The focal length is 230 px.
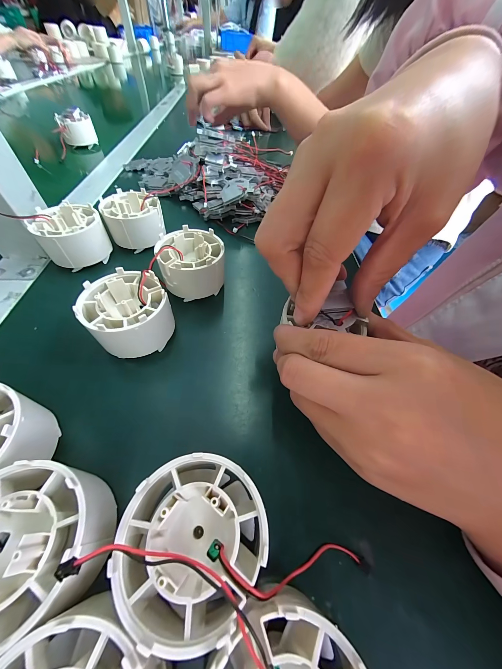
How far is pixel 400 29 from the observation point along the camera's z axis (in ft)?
0.49

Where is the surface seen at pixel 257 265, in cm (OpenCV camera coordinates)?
(0.6, -6.8, 23.0)

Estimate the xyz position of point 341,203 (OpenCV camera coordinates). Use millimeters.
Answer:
(33, -49, 87)

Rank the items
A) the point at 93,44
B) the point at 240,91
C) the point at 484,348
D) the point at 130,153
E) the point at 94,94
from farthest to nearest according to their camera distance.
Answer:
1. the point at 94,94
2. the point at 93,44
3. the point at 130,153
4. the point at 240,91
5. the point at 484,348

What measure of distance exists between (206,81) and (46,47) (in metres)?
1.41

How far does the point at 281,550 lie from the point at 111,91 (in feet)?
9.38

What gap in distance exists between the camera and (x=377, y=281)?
0.391ft

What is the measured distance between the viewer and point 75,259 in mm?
198

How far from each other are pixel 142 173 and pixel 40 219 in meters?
0.22

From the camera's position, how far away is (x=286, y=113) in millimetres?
329

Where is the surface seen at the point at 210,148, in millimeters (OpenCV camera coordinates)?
(-46, -212, 267)

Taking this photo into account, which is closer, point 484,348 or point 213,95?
point 484,348

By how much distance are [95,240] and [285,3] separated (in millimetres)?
2190

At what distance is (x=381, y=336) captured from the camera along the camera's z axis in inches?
5.33

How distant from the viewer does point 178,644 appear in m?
0.07

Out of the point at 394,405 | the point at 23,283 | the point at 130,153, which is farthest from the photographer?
the point at 130,153

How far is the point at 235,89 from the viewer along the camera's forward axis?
0.30m

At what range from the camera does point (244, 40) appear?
1448 millimetres

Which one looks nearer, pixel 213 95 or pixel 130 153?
pixel 213 95

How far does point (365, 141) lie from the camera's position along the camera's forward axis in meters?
0.08

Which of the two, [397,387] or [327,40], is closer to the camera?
[397,387]

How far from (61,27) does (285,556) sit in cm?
246.5

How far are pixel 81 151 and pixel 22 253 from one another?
338 mm
